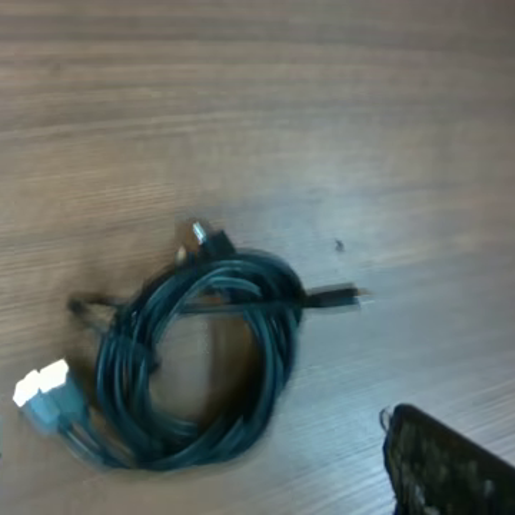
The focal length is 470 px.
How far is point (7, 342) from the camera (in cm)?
23.2
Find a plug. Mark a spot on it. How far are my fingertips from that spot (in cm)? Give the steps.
Where the fingertips would meet: pixel (193, 423), depth ≈ 9.5 cm
Plug: pixel (49, 399), depth ≈ 22.8 cm
Forward = object depth - fingertip depth = 22.8 - 9.5 = 13.3 cm
Right of the fingertips ≈ -7.3 cm
Down from the fingertips ≈ 3.6 cm
Straight-line distance = sqrt(forward^2 + right^2 + down^2) = sqrt(13.3^2 + (-7.3)^2 + 3.6^2) = 15.6 cm
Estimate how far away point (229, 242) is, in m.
0.273
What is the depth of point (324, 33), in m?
0.302
